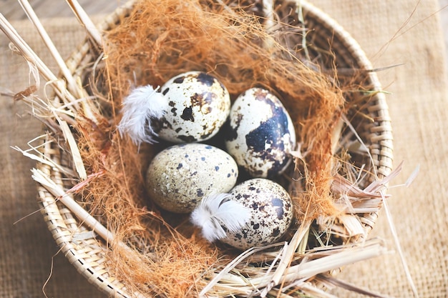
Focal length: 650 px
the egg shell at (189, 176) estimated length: 3.3 cm
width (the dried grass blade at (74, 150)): 0.3 cm
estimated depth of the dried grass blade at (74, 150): 23.0 cm
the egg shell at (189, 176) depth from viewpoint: 22.9 cm
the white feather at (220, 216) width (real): 1.5 cm
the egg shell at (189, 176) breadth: 2.2 cm
